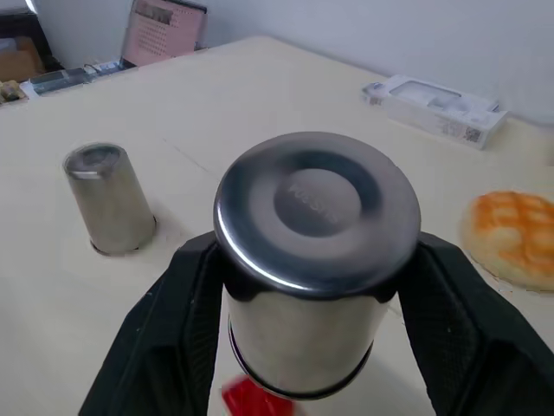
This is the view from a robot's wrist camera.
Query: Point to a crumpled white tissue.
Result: Not in view
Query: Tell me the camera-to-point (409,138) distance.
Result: 47.5 cm
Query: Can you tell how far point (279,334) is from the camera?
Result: 8.2 cm
